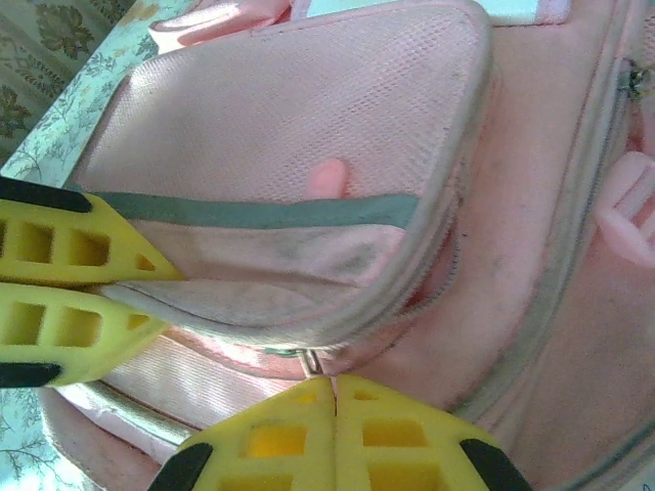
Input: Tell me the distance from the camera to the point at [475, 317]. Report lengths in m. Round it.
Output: 0.10 m
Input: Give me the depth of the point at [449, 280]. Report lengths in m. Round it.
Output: 0.10 m
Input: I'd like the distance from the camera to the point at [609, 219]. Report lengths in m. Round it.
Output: 0.11 m
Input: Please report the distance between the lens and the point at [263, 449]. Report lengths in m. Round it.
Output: 0.07 m
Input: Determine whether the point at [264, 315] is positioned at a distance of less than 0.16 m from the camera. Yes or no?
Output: Yes
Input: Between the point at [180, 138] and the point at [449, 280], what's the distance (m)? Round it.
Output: 0.13 m
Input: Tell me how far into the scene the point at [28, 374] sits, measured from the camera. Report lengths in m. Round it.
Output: 0.10 m
